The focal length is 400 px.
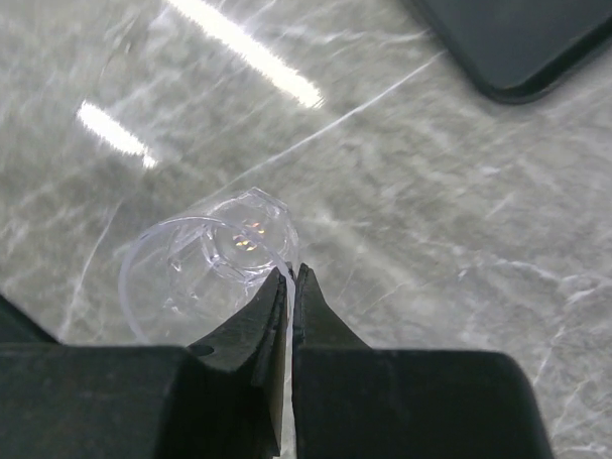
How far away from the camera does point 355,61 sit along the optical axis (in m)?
0.304

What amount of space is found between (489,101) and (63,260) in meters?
0.384

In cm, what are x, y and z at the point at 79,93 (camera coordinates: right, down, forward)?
(-19.3, -11.6, 33.3)

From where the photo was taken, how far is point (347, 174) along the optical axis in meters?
0.316

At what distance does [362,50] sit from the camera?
11.90 inches

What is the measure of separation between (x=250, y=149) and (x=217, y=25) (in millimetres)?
101

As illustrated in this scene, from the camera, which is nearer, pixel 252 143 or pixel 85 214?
pixel 252 143

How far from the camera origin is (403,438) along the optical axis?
0.029 meters

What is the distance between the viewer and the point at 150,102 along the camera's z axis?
0.327 meters

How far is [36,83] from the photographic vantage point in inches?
13.24

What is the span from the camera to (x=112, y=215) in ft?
1.130

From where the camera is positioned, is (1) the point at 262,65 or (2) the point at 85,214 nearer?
(1) the point at 262,65

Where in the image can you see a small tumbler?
[219, 260]

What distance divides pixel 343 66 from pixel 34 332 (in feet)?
1.201

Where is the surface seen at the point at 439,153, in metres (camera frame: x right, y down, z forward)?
(0.103, -0.059, 0.306)

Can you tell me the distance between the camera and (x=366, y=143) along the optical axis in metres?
0.311

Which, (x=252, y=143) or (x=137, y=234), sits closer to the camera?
(x=252, y=143)

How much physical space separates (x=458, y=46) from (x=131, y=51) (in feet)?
0.848
